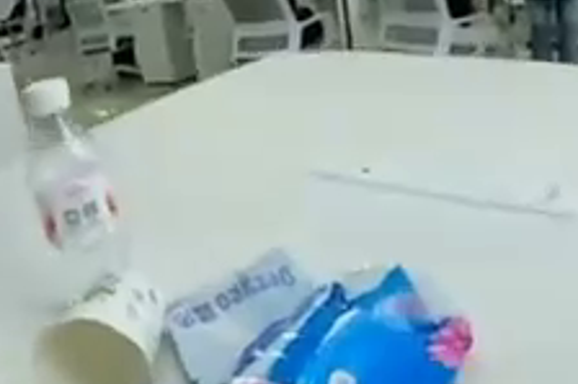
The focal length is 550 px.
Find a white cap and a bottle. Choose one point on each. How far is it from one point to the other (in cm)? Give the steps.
White cap: at (50, 94), depth: about 35.6 cm
Bottle: at (73, 189), depth: about 36.4 cm
Offset across the image: about 6.7 cm
Depth offset = 36.4 - 35.6 = 0.8 cm
Distance = sqrt(offset across the image^2 + depth offset^2) = sqrt(6.7^2 + 0.8^2) = 6.7 cm
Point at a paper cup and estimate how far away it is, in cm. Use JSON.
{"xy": [96, 356], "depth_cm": 29.2}
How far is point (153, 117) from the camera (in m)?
0.90
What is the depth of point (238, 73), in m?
1.11
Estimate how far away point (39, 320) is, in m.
0.40
